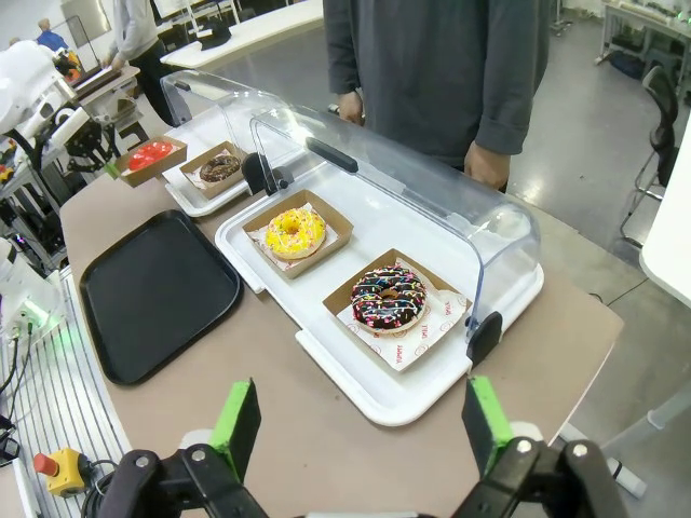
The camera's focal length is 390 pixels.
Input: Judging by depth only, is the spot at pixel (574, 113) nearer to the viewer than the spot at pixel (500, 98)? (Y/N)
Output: N
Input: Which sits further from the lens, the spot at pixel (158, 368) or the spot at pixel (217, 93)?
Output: The spot at pixel (217, 93)
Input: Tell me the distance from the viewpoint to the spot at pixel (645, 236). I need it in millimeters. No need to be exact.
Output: 1465 mm
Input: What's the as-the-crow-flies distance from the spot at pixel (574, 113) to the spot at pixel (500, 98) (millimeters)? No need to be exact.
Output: 2251 mm
